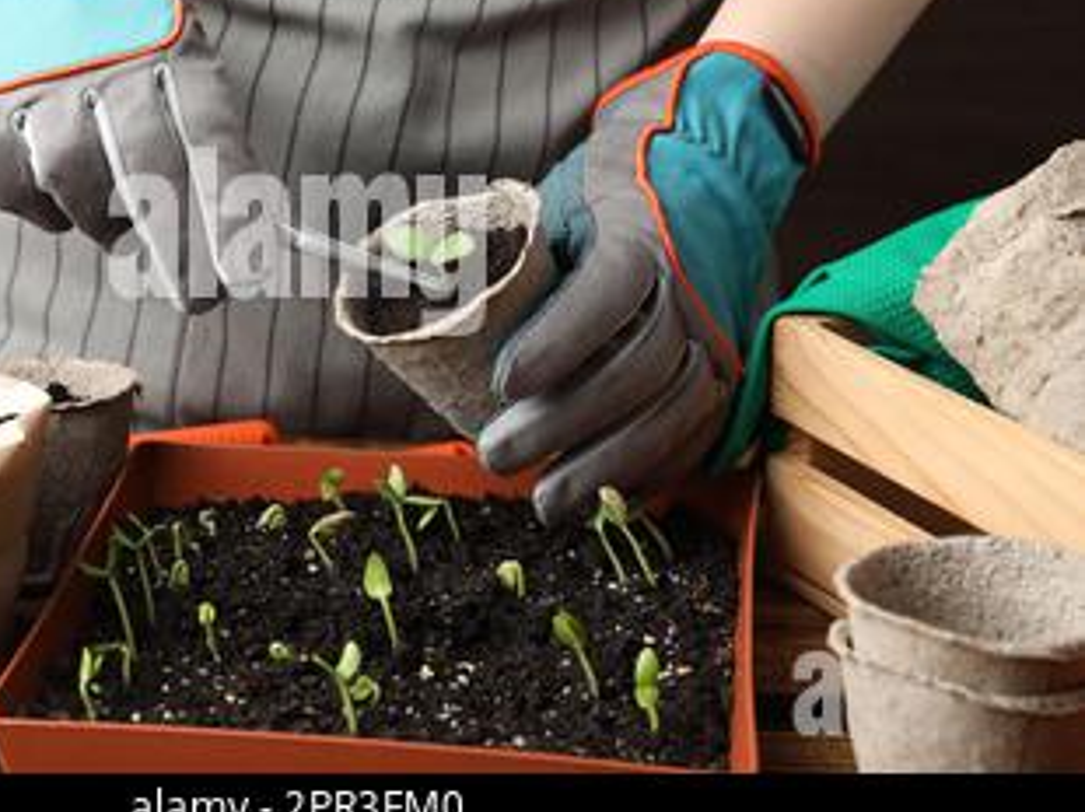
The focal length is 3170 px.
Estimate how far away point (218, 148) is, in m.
1.346
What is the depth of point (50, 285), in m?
1.597
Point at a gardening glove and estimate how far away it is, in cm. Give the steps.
Location: (652, 278)
Edges: (551, 523), (743, 47)
Size in pixels = sqrt((743 - 551)^2 + (523 - 47)^2) = 513 px
Physical size ≈ 22.5 cm
Distance = focal length * physical size / size in pixels = 3170 * 22.5 / 513 = 139.0 cm
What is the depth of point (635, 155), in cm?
145.8
